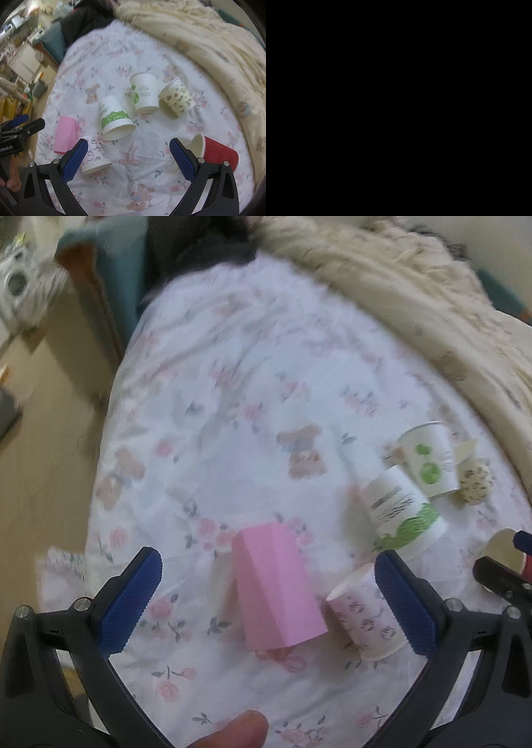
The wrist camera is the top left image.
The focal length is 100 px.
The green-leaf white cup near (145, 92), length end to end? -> roughly 3.8 in
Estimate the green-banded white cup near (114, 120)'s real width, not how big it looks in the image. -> roughly 2.3 in
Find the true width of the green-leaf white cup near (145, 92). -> roughly 2.2 in
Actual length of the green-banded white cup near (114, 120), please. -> roughly 3.9 in
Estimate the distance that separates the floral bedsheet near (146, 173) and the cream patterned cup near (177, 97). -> roughly 6.9 in
